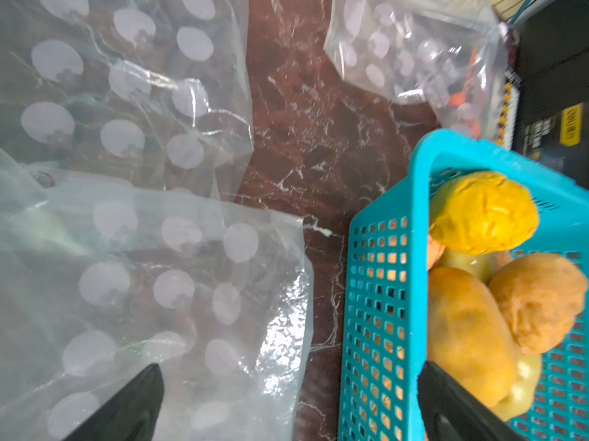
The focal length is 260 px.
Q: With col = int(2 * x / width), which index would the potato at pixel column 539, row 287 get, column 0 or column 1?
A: Column 1
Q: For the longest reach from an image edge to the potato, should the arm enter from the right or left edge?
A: Left
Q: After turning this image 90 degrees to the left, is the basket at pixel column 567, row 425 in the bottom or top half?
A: Top
